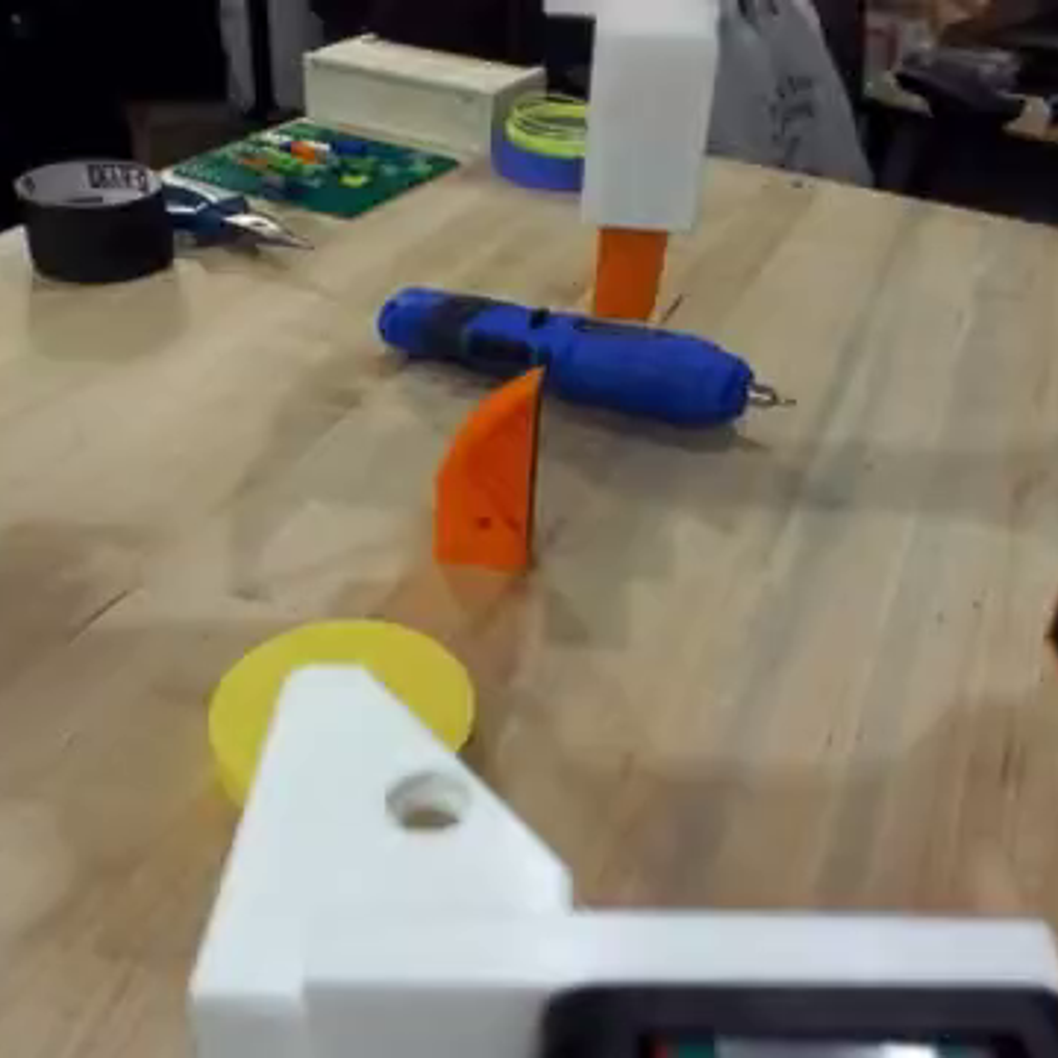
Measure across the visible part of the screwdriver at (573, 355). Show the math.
Real span ≈ 22.9 cm
Edge pixels: (380, 313), (782, 402)
Apparent span = √((782 − 380)² + (402 − 313)²) = 412 px
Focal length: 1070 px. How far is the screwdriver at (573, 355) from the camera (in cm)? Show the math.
Distance from the camera = focal length × real span ÷ apparent span = 1070 × 22.9 ÷ 412 = 59.5 cm
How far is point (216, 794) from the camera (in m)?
0.35
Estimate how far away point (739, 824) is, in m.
0.36
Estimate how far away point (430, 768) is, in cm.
13.2
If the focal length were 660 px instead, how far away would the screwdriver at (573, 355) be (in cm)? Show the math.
Distance from the camera = focal length × real span ÷ apparent span = 660 × 22.9 ÷ 412 = 36.7 cm
